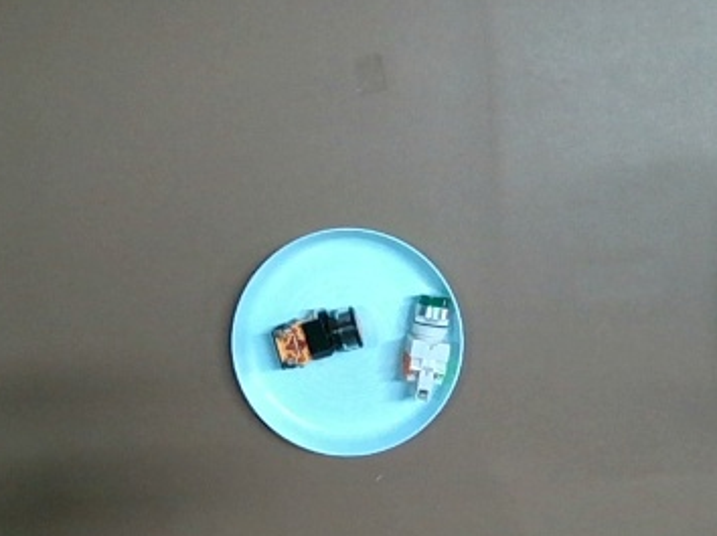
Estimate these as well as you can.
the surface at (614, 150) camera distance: 0.63 meters
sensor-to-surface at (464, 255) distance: 0.64 meters
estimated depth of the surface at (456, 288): 0.64 meters
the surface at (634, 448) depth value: 0.65 meters
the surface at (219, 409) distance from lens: 0.64 meters
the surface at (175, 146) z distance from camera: 0.62 meters
